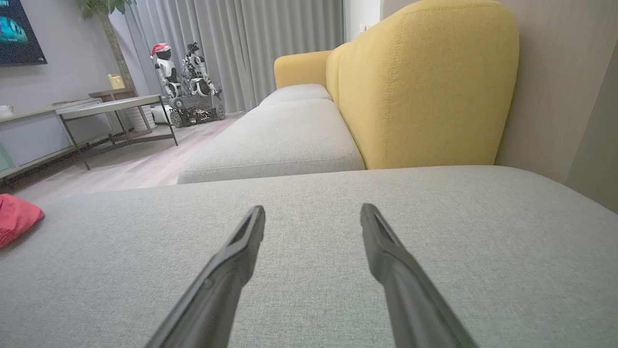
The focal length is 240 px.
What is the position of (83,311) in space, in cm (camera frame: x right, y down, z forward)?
(-22.7, 11.9, 22.8)

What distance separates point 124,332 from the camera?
20.7cm

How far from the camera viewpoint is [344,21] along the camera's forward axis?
3.06 m

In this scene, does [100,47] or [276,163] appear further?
[100,47]

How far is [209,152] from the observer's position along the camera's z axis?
0.74 metres

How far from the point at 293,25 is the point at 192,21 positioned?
4.565 feet

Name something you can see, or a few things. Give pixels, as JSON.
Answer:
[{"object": "garment", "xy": [14, 217]}]

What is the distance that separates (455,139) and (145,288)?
644mm

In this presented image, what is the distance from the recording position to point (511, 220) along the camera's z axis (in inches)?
11.35

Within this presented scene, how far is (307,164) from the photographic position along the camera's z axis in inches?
25.92

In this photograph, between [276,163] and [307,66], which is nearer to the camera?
[276,163]

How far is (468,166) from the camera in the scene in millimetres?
472

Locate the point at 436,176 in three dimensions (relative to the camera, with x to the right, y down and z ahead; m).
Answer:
(0.223, -0.030, 0.414)

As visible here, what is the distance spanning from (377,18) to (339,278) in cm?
195.0

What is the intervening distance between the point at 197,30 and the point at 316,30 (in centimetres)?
166.8

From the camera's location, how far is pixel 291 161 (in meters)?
0.66

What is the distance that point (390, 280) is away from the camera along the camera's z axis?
0.08 m
